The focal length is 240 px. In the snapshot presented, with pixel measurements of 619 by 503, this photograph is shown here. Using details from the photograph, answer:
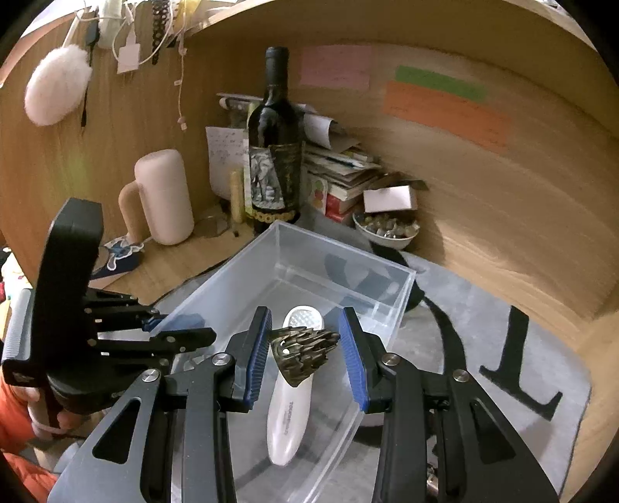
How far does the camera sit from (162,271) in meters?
0.295

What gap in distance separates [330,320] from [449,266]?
23.8 cm

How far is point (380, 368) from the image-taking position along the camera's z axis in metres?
0.075

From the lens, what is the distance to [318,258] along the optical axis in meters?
0.243

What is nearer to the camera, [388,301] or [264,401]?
[264,401]

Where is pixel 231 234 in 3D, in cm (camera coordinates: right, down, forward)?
(-11.3, -3.7, 37.0)

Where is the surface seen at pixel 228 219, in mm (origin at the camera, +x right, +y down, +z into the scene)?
(-129, -65, 398)

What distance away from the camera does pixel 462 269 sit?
323mm

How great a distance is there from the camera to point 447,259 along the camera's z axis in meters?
0.336

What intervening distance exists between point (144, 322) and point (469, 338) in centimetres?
32.0

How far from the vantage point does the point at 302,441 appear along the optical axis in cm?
14.5

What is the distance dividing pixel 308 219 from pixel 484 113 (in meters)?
0.295

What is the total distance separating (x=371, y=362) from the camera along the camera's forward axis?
76mm

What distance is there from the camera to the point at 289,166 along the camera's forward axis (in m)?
0.266

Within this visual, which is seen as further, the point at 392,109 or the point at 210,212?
the point at 210,212

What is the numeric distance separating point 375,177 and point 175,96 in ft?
1.067

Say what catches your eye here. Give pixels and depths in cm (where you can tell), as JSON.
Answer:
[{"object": "clear plastic bin", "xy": [217, 282]}, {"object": "elephant label", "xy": [274, 154], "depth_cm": 25.0}, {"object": "pink mug", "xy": [165, 197], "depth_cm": 28.5}]

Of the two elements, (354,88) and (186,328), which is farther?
(354,88)
